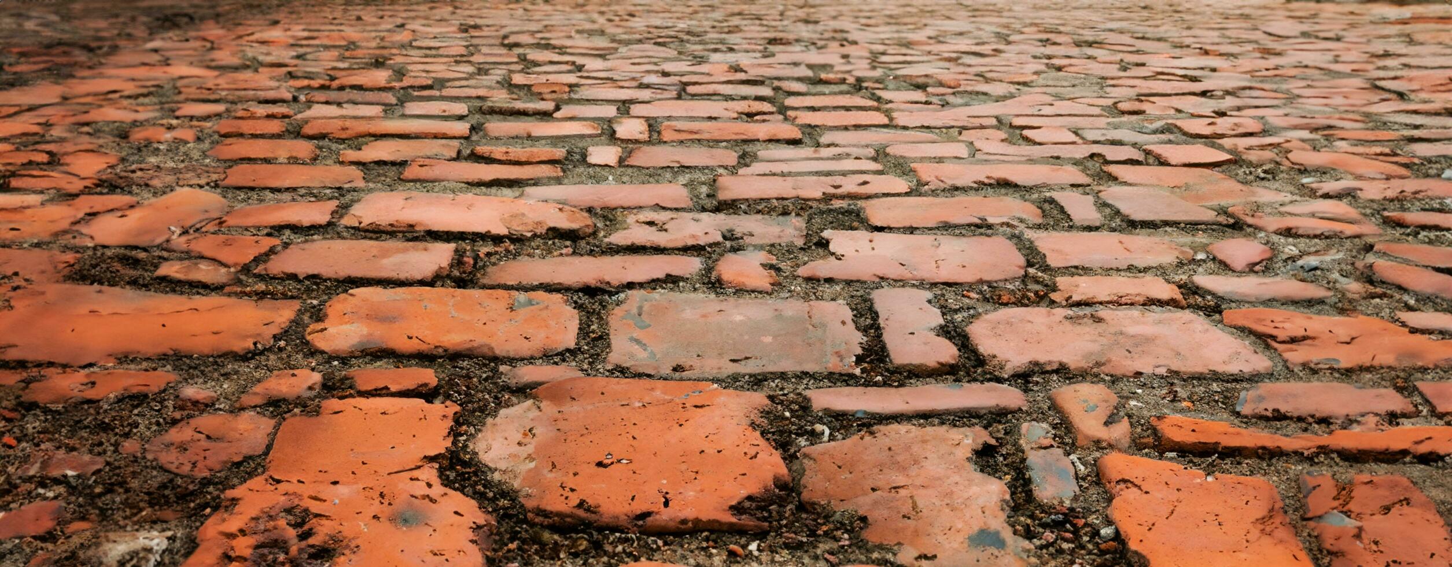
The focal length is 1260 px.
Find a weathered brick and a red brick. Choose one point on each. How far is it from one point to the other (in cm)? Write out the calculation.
Weathered brick: at (445, 323), depth ≈ 101.4 cm
Red brick: at (636, 454), depth ≈ 84.8 cm
Difference across the image ≈ 18.5 cm
Depth difference = 101.4 - 84.8 = 16.6 cm
Straight-line distance = √(difference across the image² + depth difference²) = √(18.5² + 16.6²) = 24.9 cm
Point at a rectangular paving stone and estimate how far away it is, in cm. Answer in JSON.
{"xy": [1108, 342], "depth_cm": 99.9}
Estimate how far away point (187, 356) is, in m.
0.95
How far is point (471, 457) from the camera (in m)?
0.84
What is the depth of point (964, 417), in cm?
89.6
